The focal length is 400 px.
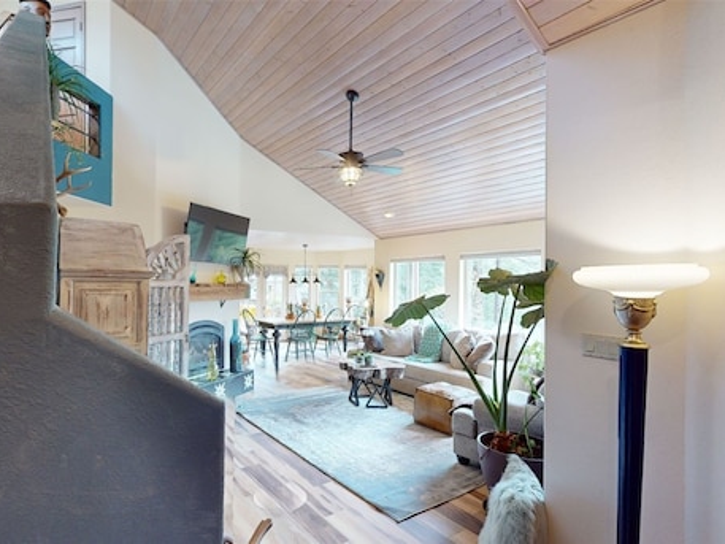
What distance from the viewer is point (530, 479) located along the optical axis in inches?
91.3

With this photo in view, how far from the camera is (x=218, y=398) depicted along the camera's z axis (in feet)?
1.57

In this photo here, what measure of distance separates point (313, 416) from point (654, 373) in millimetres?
3574

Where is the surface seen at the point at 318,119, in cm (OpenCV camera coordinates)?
(-58, -188, 492)

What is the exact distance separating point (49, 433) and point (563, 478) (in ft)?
7.86

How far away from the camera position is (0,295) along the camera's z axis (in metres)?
0.38

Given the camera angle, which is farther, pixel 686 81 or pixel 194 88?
pixel 194 88

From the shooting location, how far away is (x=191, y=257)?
4.99 metres

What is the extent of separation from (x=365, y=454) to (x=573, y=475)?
2.05 meters

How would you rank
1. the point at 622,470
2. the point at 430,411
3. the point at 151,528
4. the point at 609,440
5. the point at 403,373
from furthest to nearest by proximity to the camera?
the point at 403,373 → the point at 430,411 → the point at 609,440 → the point at 622,470 → the point at 151,528

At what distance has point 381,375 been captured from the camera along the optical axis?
5127mm

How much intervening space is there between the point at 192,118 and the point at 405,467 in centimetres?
485

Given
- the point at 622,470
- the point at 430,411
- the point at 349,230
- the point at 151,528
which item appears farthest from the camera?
the point at 349,230

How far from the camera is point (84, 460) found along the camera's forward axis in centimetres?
42

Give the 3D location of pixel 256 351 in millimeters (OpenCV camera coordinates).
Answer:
(-2175, 1591, 7870)

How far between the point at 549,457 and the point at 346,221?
571 cm

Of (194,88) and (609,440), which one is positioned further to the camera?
(194,88)

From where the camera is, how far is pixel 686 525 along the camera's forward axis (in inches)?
71.3

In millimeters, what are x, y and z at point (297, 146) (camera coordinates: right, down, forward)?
(-961, -1783, 5652)

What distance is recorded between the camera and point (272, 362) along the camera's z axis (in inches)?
292

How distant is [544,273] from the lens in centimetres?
222

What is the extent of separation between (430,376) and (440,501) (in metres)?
2.62

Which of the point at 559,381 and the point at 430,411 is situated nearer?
the point at 559,381
